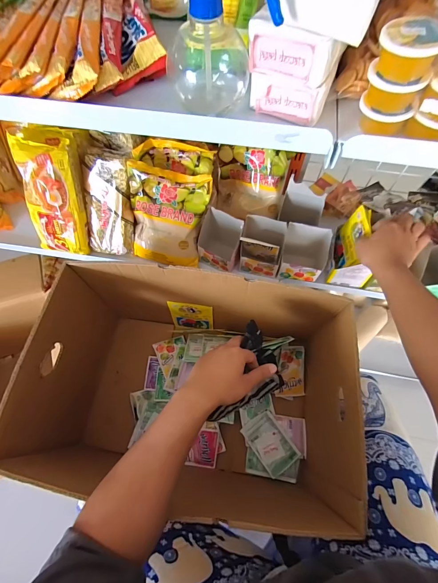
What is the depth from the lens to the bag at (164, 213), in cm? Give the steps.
Edges: (169, 171), (169, 264)
True size across the view ≈ 19.6 cm
Size in the image = 264 - 171 = 93 px
Focal length ≈ 290 px
Distance from the camera = focal length * true size / size in the image = 290 * 19.6 / 93 = 61.1 cm
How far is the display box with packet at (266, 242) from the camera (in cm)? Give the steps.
Edges: (267, 217), (255, 274)
True size across the view ≈ 12.3 cm
Size in the image = sqrt((267 - 255)^2 + (274 - 217)^2) = 58 px
Distance from the camera = focal length * true size / size in the image = 290 * 12.3 / 58 = 61.5 cm
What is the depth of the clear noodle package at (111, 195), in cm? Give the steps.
Edges: (103, 150), (115, 255)
True size across the view ≈ 22.5 cm
Size in the image = sqrt((115 - 103)^2 + (255 - 150)^2) = 106 px
Distance from the camera = focal length * true size / size in the image = 290 * 22.5 / 106 = 61.6 cm
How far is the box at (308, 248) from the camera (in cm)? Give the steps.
Edges: (311, 226), (301, 281)
True size across the view ≈ 12.0 cm
Size in the image = sqrt((311 - 301)^2 + (281 - 226)^2) = 56 px
Distance from the camera = focal length * true size / size in the image = 290 * 12.0 / 56 = 62.1 cm
